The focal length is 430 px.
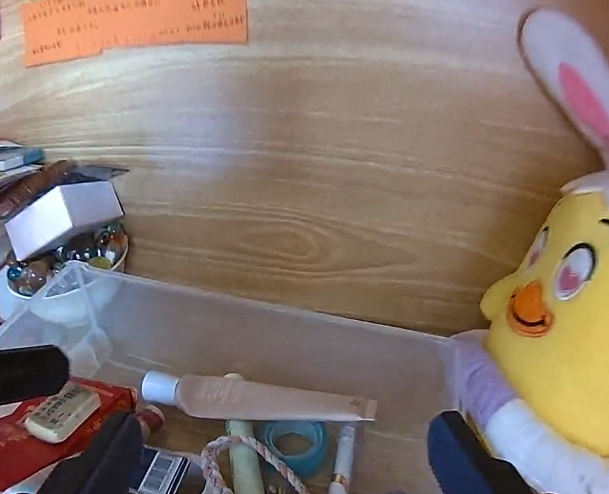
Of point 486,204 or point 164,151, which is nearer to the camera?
point 486,204

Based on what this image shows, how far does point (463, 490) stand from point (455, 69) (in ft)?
0.797

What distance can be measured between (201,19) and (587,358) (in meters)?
0.301

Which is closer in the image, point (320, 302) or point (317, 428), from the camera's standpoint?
point (317, 428)

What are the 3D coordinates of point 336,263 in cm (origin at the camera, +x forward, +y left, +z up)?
(33.0, -2.5, -1.2)

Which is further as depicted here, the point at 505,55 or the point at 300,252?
the point at 300,252

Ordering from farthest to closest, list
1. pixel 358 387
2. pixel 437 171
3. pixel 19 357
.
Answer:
pixel 437 171, pixel 358 387, pixel 19 357

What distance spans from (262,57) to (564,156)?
212 mm

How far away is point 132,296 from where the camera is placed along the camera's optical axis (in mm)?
262

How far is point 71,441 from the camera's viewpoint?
17.6cm

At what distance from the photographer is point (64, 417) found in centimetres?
17.9

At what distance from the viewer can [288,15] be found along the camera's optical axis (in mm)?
252

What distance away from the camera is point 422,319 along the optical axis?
13.15 inches

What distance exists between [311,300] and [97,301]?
0.167m

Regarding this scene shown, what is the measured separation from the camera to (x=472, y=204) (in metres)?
0.284

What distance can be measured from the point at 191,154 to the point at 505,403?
26.7 cm

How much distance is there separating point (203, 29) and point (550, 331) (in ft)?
0.911

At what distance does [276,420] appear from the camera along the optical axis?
0.754ft

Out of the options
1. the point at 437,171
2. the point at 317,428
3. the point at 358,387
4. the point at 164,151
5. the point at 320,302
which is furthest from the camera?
the point at 320,302

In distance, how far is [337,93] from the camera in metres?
0.272

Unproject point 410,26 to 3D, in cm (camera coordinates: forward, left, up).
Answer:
(23.9, -6.7, 14.0)

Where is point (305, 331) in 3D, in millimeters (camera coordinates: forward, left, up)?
(238, -1, -47)

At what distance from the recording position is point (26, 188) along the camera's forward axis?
0.895 ft
